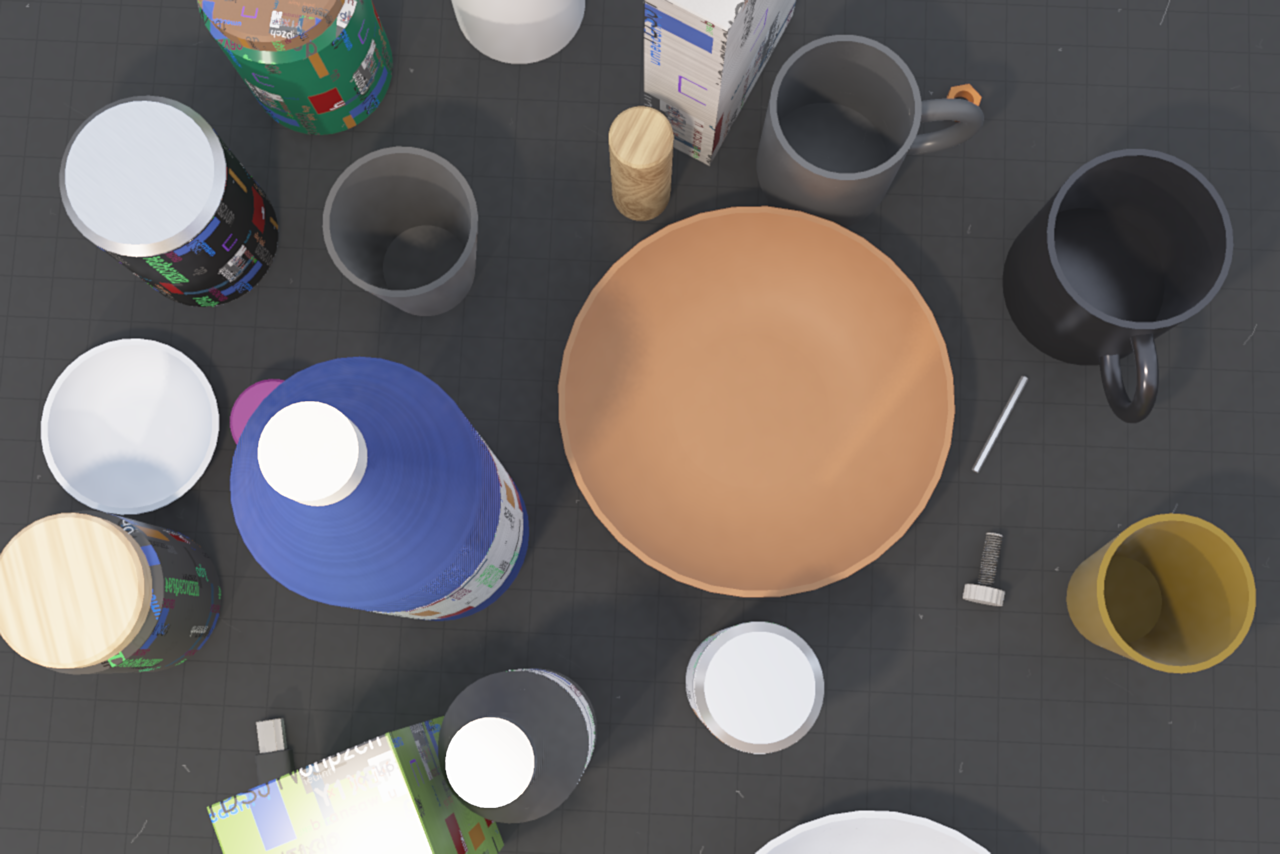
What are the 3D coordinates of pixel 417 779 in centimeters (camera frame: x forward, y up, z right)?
(58.9, -13.3, -8.4)

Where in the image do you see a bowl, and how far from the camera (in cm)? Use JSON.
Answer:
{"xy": [129, 426], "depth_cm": 78.1}

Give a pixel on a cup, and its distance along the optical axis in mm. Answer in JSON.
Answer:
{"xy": [404, 229], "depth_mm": 793}

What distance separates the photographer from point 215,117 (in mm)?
808

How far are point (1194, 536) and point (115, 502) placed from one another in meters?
0.509

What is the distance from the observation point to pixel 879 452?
2.525 ft

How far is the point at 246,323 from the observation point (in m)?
0.792

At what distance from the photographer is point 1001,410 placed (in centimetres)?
78.5

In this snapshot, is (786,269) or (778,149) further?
(786,269)

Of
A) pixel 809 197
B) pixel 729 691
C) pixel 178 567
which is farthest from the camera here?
pixel 809 197

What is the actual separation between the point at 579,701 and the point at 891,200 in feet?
1.014

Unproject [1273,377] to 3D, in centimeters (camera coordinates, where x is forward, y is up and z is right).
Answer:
(78.7, 2.5, 32.0)

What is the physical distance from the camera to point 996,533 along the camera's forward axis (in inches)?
30.55

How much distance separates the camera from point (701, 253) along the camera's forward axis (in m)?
0.773

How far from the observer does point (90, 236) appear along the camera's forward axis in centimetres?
68.8

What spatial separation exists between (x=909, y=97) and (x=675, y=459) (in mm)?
207

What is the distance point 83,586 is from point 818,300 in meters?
0.371

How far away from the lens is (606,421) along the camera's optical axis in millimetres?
768

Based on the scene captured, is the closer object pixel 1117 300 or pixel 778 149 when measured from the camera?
pixel 778 149
